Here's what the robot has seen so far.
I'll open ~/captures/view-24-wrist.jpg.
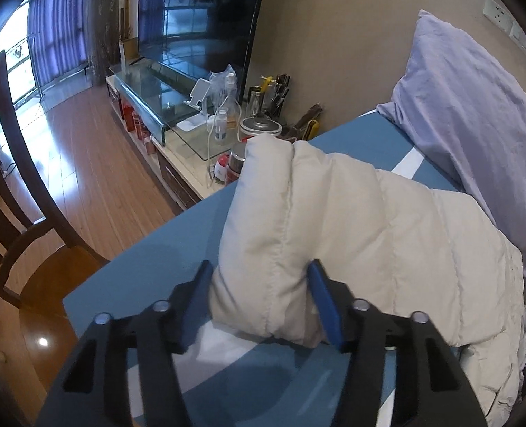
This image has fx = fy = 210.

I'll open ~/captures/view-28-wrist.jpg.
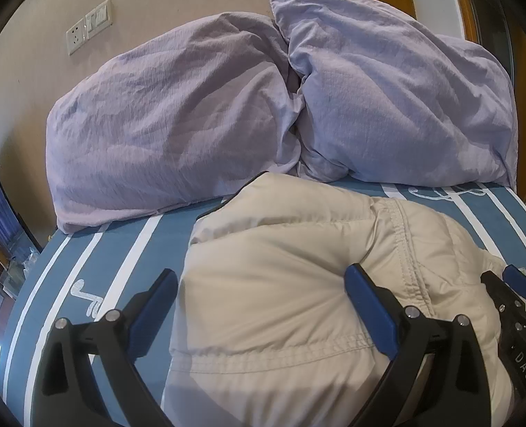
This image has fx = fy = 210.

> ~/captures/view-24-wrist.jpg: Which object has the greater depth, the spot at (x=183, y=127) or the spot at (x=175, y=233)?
the spot at (x=183, y=127)
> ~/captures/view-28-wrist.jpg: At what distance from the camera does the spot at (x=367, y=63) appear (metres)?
0.222 m
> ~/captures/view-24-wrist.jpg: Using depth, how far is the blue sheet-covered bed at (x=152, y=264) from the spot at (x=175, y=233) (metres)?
0.026 m
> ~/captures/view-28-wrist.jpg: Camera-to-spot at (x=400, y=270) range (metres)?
0.097 m
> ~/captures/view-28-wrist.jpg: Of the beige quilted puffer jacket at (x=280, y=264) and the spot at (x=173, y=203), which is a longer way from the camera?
the spot at (x=173, y=203)
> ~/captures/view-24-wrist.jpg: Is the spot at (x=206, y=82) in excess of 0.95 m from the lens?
no
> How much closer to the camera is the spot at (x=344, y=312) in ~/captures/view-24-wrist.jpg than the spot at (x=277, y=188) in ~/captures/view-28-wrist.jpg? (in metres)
0.059 m
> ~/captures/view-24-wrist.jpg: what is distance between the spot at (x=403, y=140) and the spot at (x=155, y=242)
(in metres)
0.394 m
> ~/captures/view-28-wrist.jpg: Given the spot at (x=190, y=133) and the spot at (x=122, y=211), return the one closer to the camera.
the spot at (x=190, y=133)
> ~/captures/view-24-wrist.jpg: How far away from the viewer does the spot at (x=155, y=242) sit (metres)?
0.125 m
